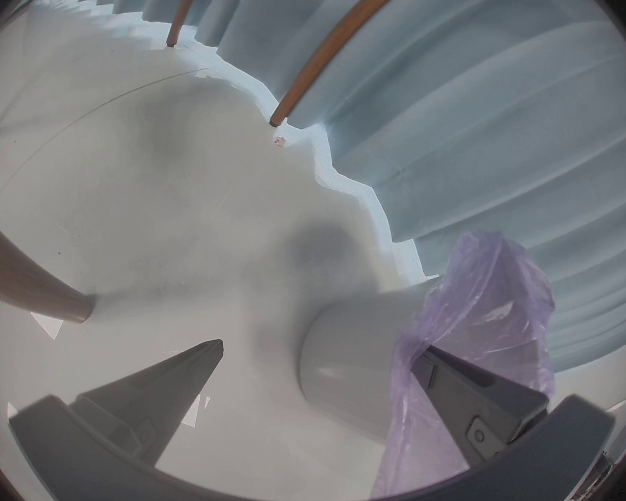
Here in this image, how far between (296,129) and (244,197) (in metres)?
0.25

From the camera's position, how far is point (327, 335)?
220 mm

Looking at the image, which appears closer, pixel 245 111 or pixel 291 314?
pixel 291 314

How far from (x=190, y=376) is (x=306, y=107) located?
16.16 inches

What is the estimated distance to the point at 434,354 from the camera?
0.07m

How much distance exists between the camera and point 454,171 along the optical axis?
29.4 centimetres

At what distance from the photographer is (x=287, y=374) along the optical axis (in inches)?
8.45

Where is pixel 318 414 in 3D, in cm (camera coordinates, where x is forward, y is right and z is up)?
(22.0, 1.0, -23.7)

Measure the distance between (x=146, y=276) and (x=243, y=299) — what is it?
0.362 ft

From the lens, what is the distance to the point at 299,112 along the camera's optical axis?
31.4 cm

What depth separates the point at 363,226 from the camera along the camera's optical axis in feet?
1.41

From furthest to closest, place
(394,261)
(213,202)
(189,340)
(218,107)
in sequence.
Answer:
(394,261) > (218,107) > (213,202) > (189,340)

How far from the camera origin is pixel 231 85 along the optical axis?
0.30 m

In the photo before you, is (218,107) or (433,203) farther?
(433,203)

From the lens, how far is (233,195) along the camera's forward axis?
0.24 meters

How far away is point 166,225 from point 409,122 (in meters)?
0.39

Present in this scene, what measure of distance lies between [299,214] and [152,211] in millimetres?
214

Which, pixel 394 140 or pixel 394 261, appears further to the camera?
pixel 394 261

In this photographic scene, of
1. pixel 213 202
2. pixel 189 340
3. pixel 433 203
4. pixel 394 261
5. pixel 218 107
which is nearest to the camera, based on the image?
pixel 189 340

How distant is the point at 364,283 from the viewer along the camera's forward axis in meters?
0.38

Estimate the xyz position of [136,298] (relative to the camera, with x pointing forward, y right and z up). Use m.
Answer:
(0.134, -0.169, -0.047)

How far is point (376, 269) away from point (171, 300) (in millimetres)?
390

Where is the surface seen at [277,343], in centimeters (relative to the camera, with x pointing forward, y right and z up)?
(22.2, -4.5, -11.7)
